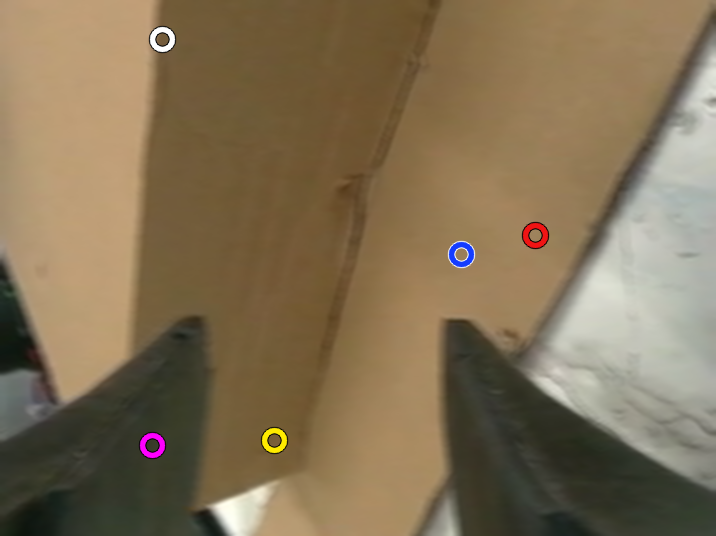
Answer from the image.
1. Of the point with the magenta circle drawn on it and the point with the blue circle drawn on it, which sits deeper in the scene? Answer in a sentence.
Comparing how far the point with the magenta circle drawn on it and the point with the blue circle drawn on it are from the camera, the farther is the point with the blue circle drawn on it.
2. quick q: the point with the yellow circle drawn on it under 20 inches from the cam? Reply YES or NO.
YES
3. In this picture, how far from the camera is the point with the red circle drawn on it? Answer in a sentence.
In camera coordinates, the point with the red circle drawn on it has a depth of 7.1 inches.
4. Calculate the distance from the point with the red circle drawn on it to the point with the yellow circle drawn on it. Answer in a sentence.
The distance from the point with the red circle drawn on it to the point with the yellow circle drawn on it is 5.2 inches.
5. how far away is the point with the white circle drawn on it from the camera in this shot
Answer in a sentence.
Along the camera's viewing axis, the point with the white circle drawn on it is 6.1 inches out.
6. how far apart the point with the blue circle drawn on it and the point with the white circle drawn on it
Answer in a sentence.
The point with the blue circle drawn on it and the point with the white circle drawn on it are 3.2 inches apart.
